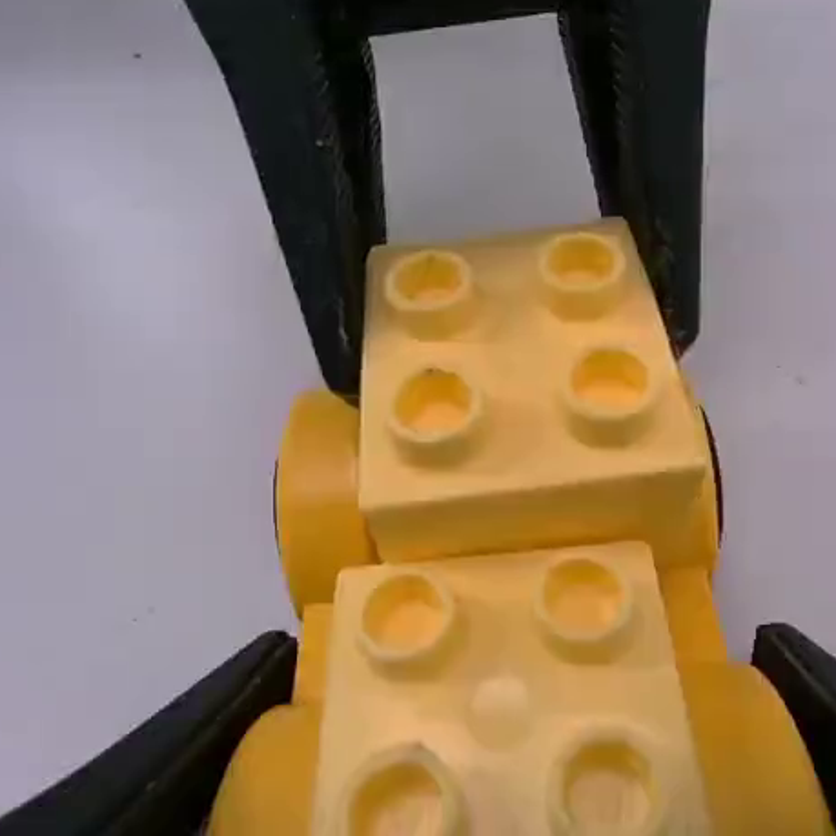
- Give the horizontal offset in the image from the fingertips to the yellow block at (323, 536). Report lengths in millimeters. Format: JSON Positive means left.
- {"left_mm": 25}
